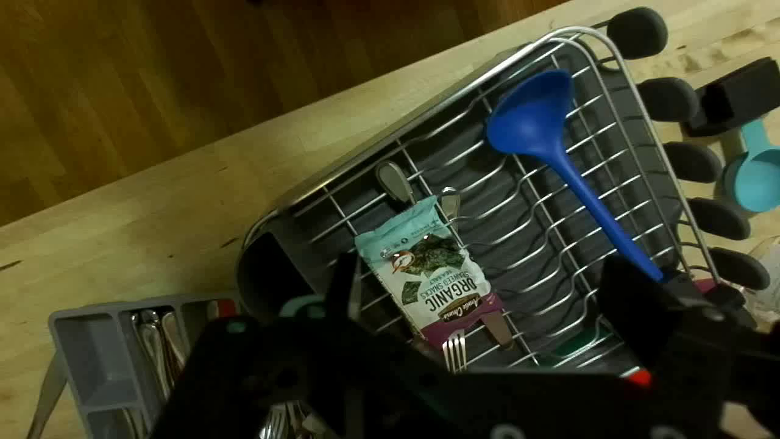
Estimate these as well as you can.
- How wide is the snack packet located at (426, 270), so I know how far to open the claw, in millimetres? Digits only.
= 80
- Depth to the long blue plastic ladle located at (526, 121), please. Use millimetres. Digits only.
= 420
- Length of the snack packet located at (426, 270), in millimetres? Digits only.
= 130
